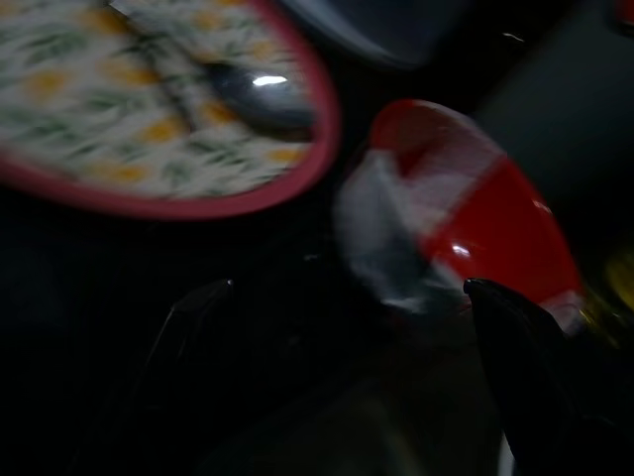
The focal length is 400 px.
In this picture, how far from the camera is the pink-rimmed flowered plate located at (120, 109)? about 16.9 cm
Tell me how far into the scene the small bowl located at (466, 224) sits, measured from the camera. about 26.9 cm
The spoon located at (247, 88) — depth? about 22.8 cm
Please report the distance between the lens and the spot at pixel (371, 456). about 15.8 cm
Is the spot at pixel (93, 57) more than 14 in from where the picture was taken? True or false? false
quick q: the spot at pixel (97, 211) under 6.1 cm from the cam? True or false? false
